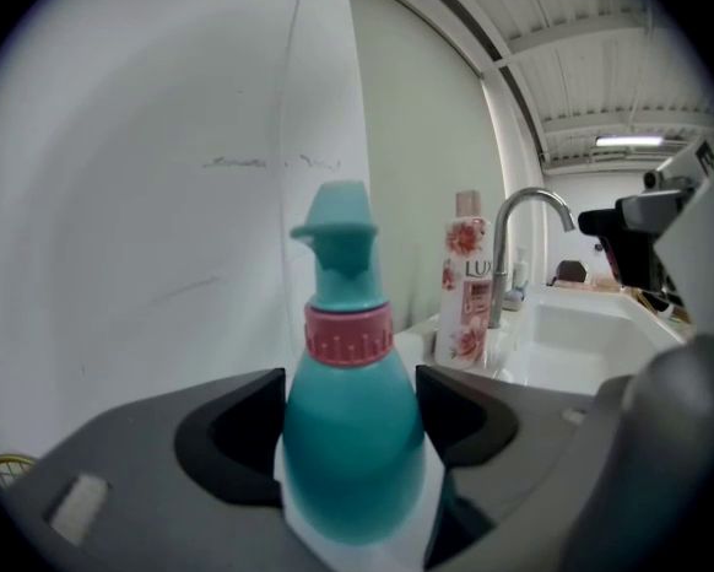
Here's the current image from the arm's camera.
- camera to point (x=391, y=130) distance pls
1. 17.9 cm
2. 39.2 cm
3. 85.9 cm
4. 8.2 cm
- 2
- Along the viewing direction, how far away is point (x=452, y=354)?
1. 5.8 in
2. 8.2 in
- 2
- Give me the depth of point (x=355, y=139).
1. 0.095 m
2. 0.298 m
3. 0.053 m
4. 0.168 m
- 4
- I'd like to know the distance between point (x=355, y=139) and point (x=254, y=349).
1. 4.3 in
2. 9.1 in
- 2
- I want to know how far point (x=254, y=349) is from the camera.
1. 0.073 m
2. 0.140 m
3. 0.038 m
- 2
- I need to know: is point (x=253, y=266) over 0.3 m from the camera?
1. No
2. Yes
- 1
